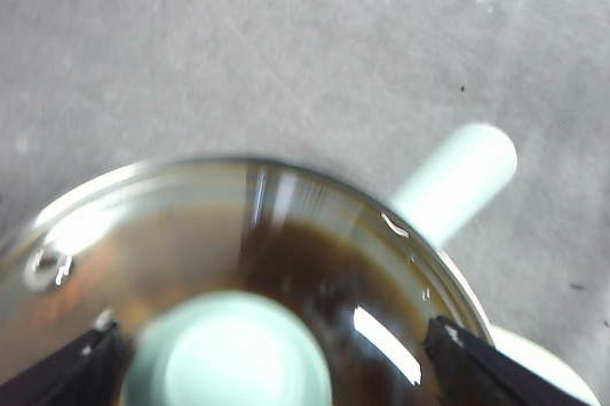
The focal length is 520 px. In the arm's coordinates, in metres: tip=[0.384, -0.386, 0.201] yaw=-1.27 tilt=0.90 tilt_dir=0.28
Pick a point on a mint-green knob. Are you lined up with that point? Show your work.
Mint-green knob: at (227, 388)
Spot straight below the gripper: (279, 335)
Error right in the picture ≈ -0.010 m
Error up in the picture ≈ -0.014 m
Picture right, in the arm's axes = (cos(yaw), sin(yaw)) = (cos(-1.27), sin(-1.27)) = (0.296, -0.955)
Picture up, in the arm's axes = (-sin(yaw), cos(yaw)) = (0.955, 0.296)
Move = error right × picture right + error up × picture up = -0.010 × (0.296, -0.955) + (-0.014) × (0.955, 0.296) = (-0.016, 0.005) m
Goal = tip + move = (0.384, -0.386) + (-0.016, 0.005) = (0.368, -0.381) m
Length of the move = √((-0.016)² + 0.005²) = 0.017 m
Lined up (within 0.02 m)? 0.017 < 0.02, so yes
